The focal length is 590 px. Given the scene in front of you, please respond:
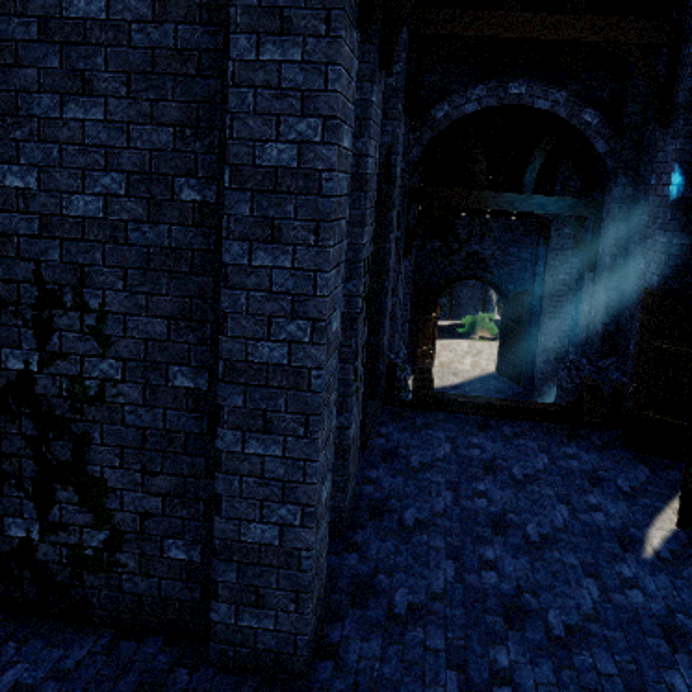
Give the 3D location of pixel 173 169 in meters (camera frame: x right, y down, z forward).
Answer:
(-1.37, -1.42, 4.65)

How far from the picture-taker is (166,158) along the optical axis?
182 inches

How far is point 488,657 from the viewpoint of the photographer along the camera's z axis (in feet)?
18.5

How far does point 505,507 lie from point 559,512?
27.1 inches

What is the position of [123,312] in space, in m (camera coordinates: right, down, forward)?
(-1.83, -0.31, 5.04)

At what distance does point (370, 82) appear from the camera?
5711mm

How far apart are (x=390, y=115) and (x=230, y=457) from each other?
6.63 m

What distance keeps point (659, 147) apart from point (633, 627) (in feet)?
24.5

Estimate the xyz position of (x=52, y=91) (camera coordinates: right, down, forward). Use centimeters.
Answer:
(-234, -205, 463)

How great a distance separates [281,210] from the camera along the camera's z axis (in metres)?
4.31

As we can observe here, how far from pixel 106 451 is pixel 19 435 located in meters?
0.80

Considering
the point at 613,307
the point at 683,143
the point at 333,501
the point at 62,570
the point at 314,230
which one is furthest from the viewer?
the point at 613,307

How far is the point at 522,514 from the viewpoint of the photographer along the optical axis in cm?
786

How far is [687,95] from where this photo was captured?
8.52m

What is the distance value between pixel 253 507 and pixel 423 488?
387 cm

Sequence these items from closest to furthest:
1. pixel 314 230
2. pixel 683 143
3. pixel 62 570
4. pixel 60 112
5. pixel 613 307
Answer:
pixel 314 230 → pixel 60 112 → pixel 62 570 → pixel 683 143 → pixel 613 307

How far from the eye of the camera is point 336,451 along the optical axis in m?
6.86

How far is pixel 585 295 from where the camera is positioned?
14.0m

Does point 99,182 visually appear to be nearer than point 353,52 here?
No

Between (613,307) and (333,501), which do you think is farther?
(613,307)

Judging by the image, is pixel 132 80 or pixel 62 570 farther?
pixel 62 570

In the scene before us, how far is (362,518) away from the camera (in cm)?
763

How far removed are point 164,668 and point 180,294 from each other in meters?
3.09
